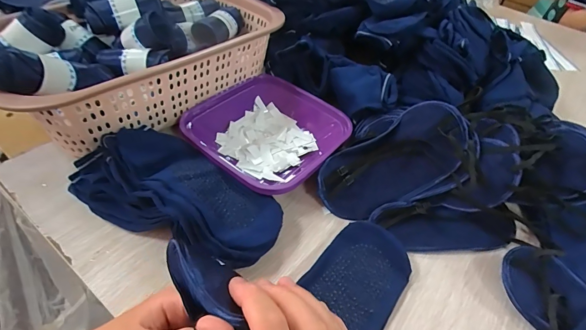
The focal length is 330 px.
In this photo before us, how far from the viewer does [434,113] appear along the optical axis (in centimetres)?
38.2

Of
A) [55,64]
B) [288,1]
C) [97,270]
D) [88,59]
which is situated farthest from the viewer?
[288,1]

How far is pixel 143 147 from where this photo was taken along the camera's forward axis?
377mm

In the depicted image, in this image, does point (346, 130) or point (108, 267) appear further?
point (346, 130)

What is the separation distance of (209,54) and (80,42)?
0.21 m

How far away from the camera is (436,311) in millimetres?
335

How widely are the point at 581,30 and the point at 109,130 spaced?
1.29 m

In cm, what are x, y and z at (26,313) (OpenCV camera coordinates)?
(-42.2, 23.5, 53.0)

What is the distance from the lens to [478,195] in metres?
0.37

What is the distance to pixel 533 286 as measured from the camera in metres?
0.34

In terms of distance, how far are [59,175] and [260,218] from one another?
257 millimetres

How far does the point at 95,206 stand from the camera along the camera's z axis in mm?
362

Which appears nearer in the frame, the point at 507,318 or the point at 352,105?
the point at 507,318

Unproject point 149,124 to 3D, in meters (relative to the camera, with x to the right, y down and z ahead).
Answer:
(-0.188, -0.053, 0.438)

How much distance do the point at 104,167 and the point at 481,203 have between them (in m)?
0.42

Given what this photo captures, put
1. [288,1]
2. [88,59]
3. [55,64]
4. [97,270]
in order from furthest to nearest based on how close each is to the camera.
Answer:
[288,1]
[88,59]
[55,64]
[97,270]

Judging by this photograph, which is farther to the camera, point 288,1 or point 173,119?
point 288,1

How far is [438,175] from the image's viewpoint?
389mm

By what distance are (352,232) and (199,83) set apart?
0.917 feet

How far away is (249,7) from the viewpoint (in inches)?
23.00

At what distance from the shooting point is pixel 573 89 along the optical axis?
0.70 metres

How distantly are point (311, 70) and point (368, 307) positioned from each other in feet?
1.22

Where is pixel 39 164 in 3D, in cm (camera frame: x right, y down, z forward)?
(-31.9, 0.0, 42.2)
